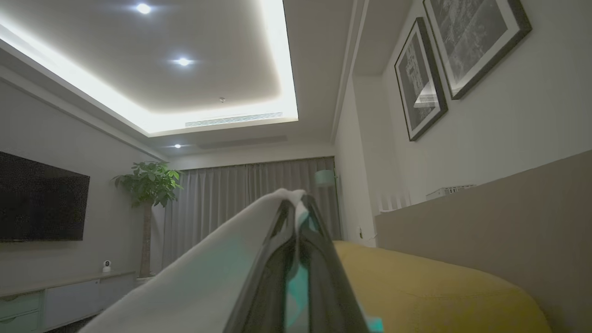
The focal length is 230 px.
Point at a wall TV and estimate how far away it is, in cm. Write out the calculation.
Position in the image: (41, 198)
Endpoints: (44, 163), (44, 240)
Apparent span = 240 − 163 = 77 px
Real span ≈ 71.7 cm
Distance = focal length × real span ÷ apparent span = 230 × 71.7 ÷ 77 = 214.2 cm
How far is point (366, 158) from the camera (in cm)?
190.0
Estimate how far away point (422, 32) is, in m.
1.270
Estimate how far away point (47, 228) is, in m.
2.002
